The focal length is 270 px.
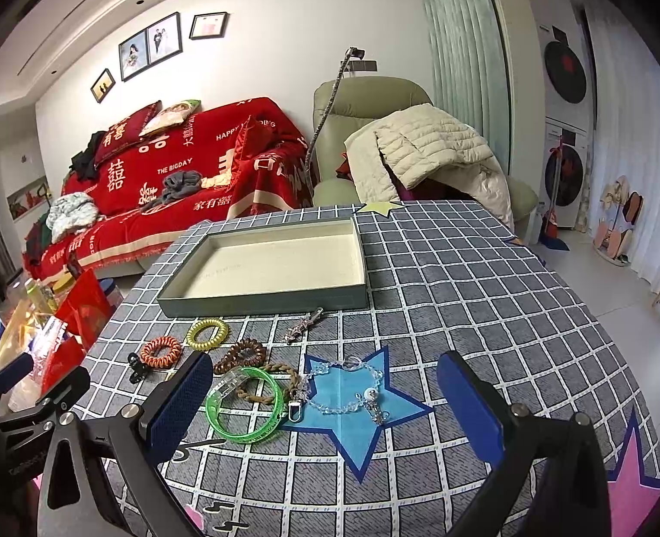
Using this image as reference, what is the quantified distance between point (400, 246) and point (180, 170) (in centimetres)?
173.9

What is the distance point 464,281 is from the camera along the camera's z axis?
0.343 meters

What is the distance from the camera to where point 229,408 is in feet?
0.712

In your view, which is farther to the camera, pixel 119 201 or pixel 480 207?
pixel 119 201

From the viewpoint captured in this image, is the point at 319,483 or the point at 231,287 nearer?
the point at 319,483

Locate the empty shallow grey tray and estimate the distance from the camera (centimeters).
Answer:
(266, 300), 31.5 centimeters

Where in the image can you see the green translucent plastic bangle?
(243,404)

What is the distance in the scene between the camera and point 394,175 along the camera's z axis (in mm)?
786

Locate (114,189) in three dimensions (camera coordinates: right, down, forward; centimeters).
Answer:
(-176.7, -67.5, 158.5)

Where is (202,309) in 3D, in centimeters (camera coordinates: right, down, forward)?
(-17.0, 5.3, 32.5)

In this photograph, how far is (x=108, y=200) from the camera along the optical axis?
5.249 ft

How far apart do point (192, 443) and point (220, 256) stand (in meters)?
0.359

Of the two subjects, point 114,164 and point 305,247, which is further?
point 114,164

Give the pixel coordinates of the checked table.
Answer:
(481, 294)

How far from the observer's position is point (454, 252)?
1.354 ft

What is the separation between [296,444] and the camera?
0.606ft

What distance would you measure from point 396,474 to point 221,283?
357 millimetres

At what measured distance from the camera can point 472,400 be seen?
2.77 inches

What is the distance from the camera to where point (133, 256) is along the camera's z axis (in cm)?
123.3

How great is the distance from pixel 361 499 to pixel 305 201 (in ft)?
4.026
